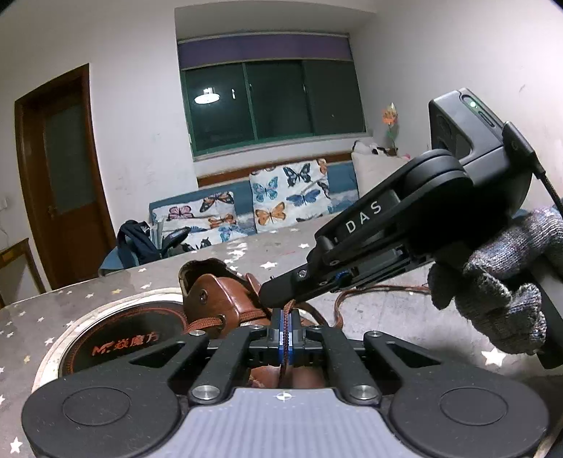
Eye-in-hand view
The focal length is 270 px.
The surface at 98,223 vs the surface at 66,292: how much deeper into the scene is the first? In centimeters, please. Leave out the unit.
152

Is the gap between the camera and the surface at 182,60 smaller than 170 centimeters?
no

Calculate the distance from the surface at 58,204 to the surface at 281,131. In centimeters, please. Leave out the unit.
245

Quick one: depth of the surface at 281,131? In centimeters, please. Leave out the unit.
288

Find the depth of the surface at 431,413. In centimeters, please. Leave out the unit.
4

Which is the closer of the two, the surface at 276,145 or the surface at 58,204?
surface at 58,204

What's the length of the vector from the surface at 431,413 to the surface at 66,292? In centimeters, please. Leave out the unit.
78

